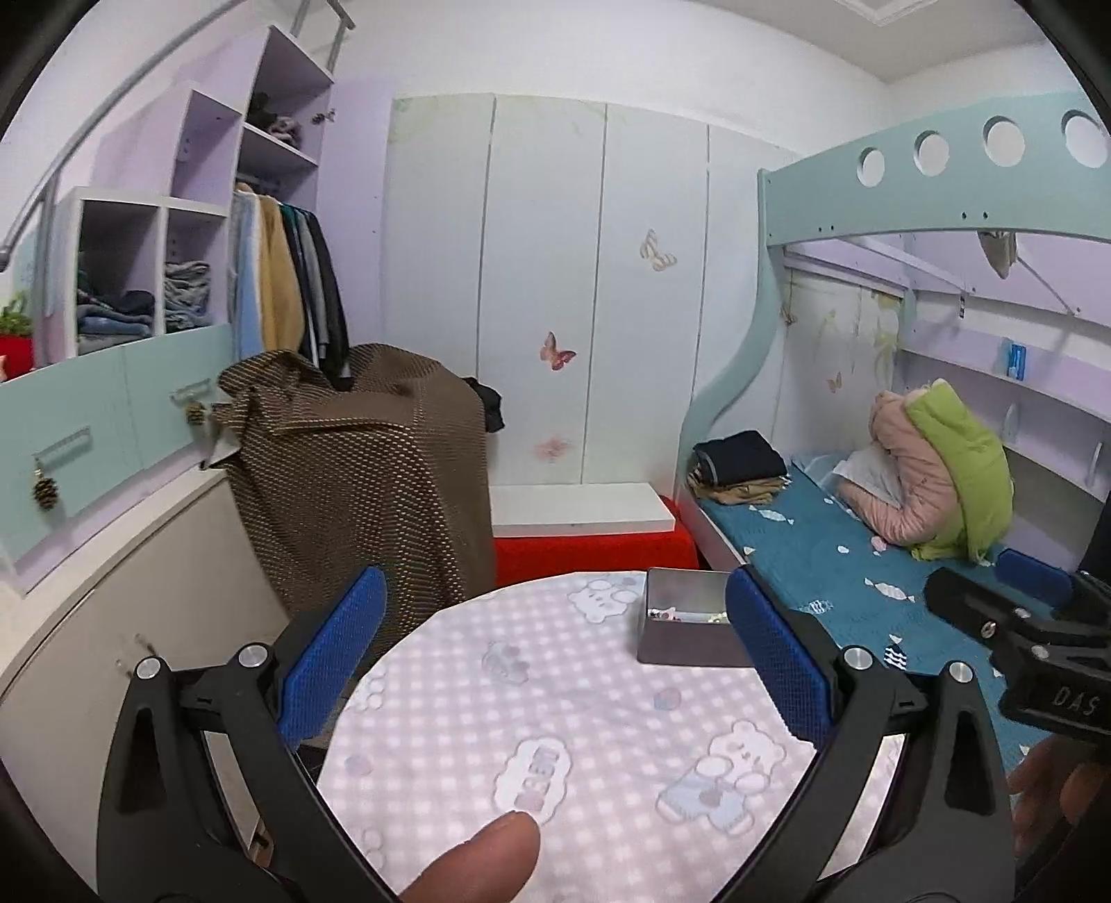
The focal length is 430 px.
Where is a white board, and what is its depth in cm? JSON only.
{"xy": [546, 151], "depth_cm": 122.3}
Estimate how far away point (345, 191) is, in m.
1.126
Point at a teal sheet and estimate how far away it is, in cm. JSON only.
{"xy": [812, 550], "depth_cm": 108.8}
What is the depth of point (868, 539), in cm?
111.6
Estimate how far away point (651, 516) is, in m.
1.380
